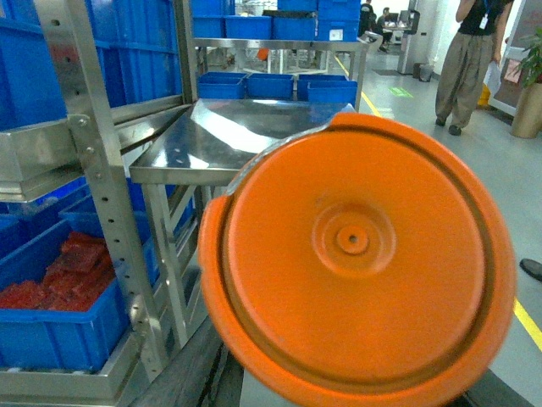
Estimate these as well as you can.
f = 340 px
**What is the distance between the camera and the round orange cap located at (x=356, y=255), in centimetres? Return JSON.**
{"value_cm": 6.7}

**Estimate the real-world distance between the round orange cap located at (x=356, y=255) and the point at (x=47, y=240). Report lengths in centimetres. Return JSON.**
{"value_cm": 121.4}

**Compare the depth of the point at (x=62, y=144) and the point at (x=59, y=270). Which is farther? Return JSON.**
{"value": "point at (x=59, y=270)"}

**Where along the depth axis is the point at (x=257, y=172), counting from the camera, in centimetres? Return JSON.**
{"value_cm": 6.7}

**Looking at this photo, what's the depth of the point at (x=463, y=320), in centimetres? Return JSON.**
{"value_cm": 6.5}

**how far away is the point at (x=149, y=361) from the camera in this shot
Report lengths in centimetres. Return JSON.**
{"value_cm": 91.1}

